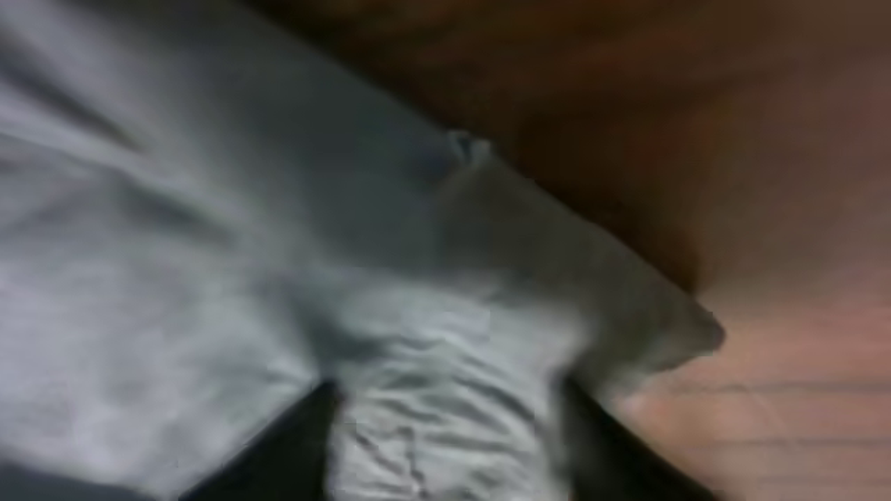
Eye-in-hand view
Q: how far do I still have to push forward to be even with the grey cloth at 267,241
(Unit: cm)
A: about 1.4 cm
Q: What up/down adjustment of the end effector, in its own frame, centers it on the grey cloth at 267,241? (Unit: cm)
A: up 3.3 cm
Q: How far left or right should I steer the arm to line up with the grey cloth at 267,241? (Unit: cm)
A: left 3.6 cm
